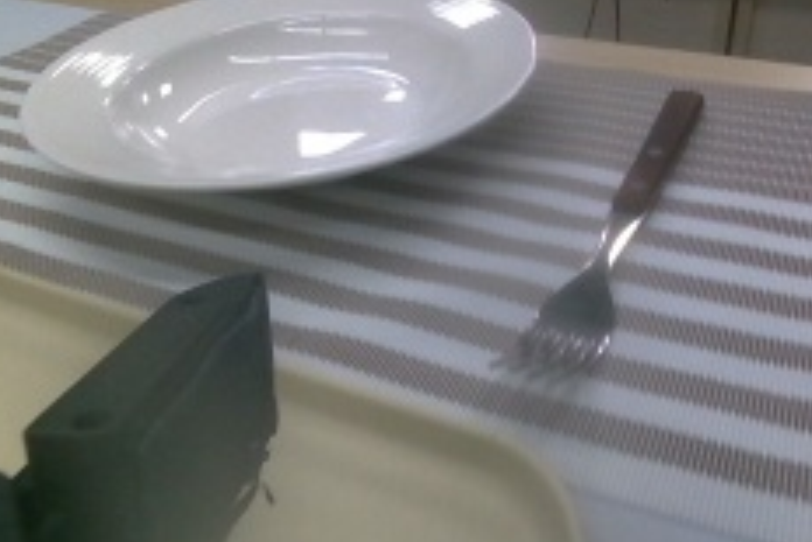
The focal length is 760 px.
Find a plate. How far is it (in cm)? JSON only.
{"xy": [281, 75], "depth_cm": 37.5}
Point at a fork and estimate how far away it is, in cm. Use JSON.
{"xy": [610, 246], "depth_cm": 26.3}
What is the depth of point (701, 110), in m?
0.332
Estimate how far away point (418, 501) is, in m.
0.180
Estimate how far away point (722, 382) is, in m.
0.211
